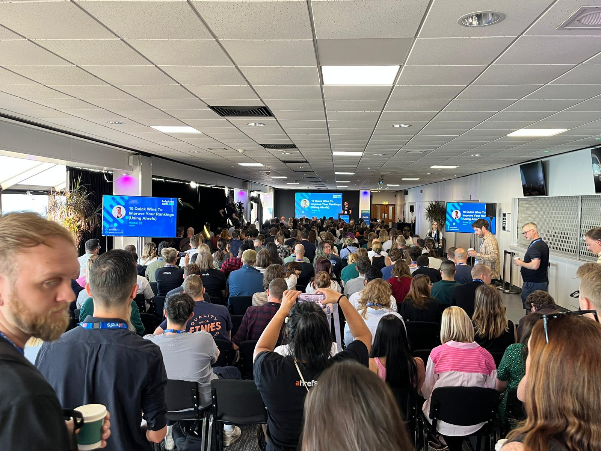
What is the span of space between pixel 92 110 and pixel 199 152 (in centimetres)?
438

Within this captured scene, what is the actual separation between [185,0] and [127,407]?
7.00ft

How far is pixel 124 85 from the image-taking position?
4.07 metres

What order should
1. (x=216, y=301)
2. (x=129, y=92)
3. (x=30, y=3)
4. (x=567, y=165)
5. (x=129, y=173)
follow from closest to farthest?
(x=30, y=3) → (x=129, y=92) → (x=216, y=301) → (x=567, y=165) → (x=129, y=173)

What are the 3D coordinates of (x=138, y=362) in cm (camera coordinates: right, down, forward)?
(-68, 57, 166)

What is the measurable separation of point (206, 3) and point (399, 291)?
4.06 m

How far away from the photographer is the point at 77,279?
5.28 m

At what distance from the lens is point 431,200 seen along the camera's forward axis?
21297mm

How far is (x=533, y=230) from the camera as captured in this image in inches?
243

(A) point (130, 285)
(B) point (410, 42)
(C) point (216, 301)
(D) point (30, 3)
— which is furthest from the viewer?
(C) point (216, 301)

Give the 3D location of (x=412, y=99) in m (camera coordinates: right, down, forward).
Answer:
(1.25, -1.40, 4.44)

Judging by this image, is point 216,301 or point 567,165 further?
point 567,165

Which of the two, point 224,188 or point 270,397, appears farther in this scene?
point 224,188

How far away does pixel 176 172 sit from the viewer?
39.9 ft

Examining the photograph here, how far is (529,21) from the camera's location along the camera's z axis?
246 cm

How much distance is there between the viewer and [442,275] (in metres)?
5.14

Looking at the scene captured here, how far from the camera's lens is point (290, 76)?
3.67 metres

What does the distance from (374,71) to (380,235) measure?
22.3 ft

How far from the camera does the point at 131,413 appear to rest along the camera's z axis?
168 cm

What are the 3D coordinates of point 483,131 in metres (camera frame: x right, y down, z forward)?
(2.90, -1.49, 6.32)

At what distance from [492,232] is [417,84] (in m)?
10.1

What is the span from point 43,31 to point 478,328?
4.19 m

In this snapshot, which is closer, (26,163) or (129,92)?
(129,92)
